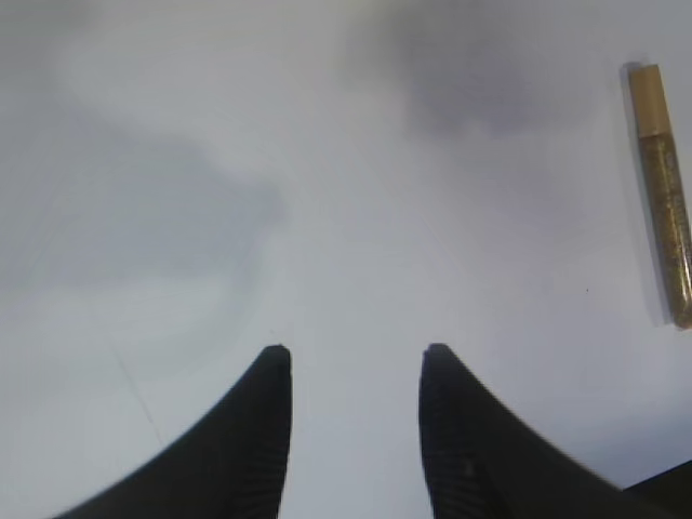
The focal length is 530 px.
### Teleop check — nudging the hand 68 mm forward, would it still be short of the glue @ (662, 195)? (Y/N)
Y.

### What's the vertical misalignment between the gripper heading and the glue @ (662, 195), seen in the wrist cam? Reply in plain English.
2 mm up relative to the gripper axis.

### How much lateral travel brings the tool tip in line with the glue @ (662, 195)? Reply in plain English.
147 mm to the right, more or less.

